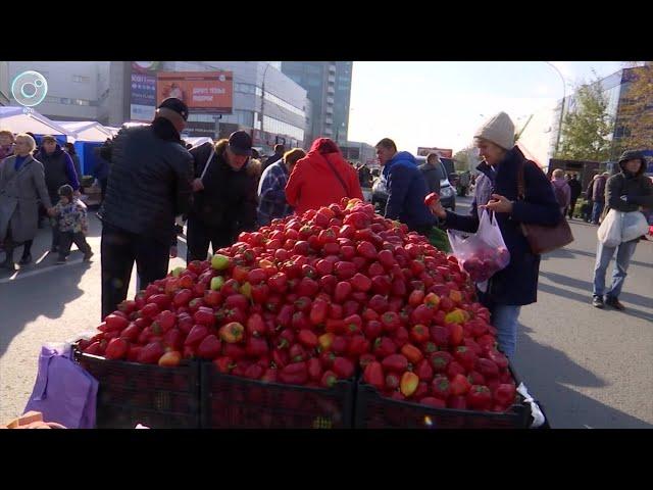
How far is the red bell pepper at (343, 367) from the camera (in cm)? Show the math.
Opposite edges: (331, 368), (355, 368)
Physical size: about 10.0 cm
Size in pixels = 355 - 331 = 24 px
Focal length: about 540 px
Distance = focal length * physical size / size in pixels = 540 * 10.0 / 24 = 225.0 cm
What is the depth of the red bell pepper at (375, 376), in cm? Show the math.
Opposite edges: (376, 360), (376, 388)
Physical size: about 11.5 cm
Size in pixels = 388 - 360 = 28 px
Distance = focal length * physical size / size in pixels = 540 * 11.5 / 28 = 221.8 cm
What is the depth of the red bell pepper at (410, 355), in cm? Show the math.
Opposite edges: (404, 345), (420, 361)
Physical size: about 10.5 cm
Size in pixels = sqrt((420 - 404)^2 + (361 - 345)^2) = 23 px
Distance = focal length * physical size / size in pixels = 540 * 10.5 / 23 = 246.5 cm
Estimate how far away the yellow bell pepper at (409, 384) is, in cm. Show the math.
Opposite edges: (409, 371), (409, 397)
Physical size: about 10.7 cm
Size in pixels = 397 - 371 = 26 px
Distance = focal length * physical size / size in pixels = 540 * 10.7 / 26 = 222.2 cm
